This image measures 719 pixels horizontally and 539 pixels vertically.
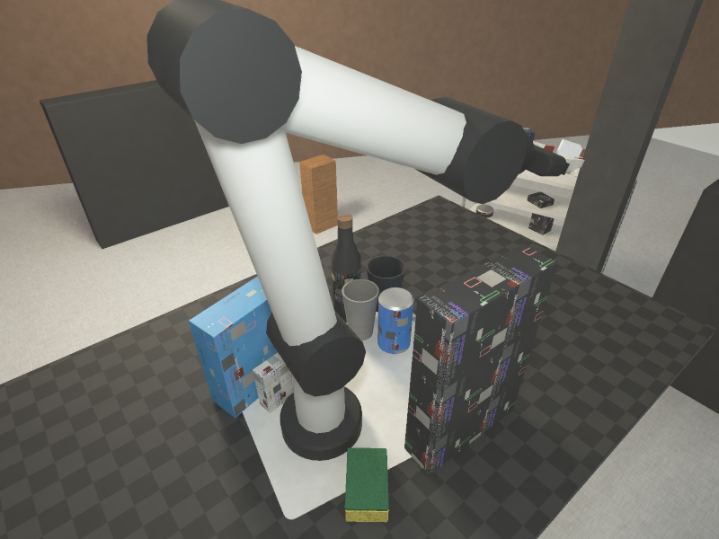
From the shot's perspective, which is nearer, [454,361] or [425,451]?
[454,361]

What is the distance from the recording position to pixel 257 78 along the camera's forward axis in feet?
1.251

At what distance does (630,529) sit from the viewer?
1.548m

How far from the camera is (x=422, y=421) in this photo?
26.16 inches

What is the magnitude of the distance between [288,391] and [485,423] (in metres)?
0.338

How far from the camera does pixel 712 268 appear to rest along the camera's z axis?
67.71 inches

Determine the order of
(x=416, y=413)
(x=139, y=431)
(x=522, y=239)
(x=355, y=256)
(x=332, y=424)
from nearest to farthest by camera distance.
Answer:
(x=416, y=413)
(x=332, y=424)
(x=139, y=431)
(x=355, y=256)
(x=522, y=239)

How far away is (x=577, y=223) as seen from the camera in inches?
74.93

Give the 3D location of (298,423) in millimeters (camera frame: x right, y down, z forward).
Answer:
(-98, 248, 747)

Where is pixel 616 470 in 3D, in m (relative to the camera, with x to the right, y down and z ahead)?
(0.953, 0.743, 1.718)

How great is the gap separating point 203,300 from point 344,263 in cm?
36.0

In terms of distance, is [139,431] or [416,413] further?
[139,431]

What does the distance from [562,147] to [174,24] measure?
1.990 feet

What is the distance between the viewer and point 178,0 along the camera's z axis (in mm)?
411

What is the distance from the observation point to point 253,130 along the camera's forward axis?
40.2 centimetres

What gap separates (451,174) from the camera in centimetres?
55.4

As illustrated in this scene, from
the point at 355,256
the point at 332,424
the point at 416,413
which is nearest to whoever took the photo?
the point at 416,413

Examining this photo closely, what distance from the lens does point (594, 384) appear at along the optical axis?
2.795ft

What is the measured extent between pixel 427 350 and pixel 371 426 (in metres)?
0.263

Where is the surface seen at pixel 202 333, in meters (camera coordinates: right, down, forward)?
(-0.237, 0.097, 0.702)

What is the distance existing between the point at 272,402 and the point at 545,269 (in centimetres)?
49.0

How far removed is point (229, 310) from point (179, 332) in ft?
0.989

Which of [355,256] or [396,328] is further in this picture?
[355,256]
